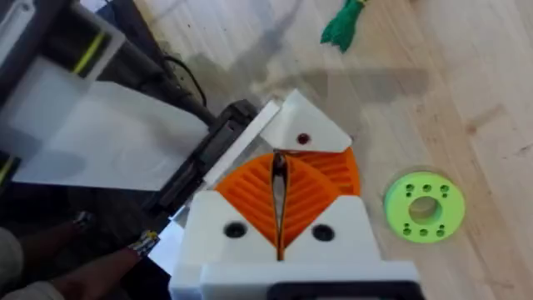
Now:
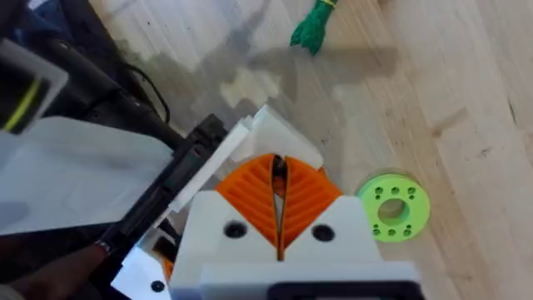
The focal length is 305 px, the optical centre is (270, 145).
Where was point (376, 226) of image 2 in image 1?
[406, 225]
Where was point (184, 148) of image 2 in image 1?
[218, 125]
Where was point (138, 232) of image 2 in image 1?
[176, 207]
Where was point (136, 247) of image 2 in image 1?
[173, 220]
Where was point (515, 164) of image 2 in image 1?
out of view
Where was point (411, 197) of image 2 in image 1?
[444, 196]
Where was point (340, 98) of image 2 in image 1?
[369, 95]
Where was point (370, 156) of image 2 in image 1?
[400, 153]
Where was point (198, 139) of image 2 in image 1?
[232, 115]
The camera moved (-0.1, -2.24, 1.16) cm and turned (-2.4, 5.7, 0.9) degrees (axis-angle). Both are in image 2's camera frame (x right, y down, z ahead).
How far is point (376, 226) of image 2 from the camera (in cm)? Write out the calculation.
Same point in image 1: (406, 225)
Lens distortion: small
Without the rotation = (406, 225) rotated by (2.4, -5.7, -0.9) degrees = (371, 207)
Parallax in y = 207 - 226 = -19 px
Pixels from centre = 207 - 145 = 62 px
Depth = (focal length * move down - pixels from centre * move ahead) / parallax = (305 * (-2.24) - 62 * 1.16) / (-19) = (-683.2 - 71.92) / (-19) = -755.12 / (-19) = 39.7 cm
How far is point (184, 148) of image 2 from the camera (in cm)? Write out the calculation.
Same point in image 1: (218, 125)
Lens distortion: small
Without the rotation = (218, 125) rotated by (2.4, -5.7, -0.9) degrees = (185, 113)
Parallax in y = 113 - 148 = -35 px
Pixels from centre = 113 - 145 = -32 px
Depth = (focal length * move down - pixels from centre * move ahead) / parallax = (305 * (-2.24) - (-32) * 1.16) / (-35) = (-683.2 - (-37.12)) / (-35) = -646.08 / (-35) = 18.5 cm
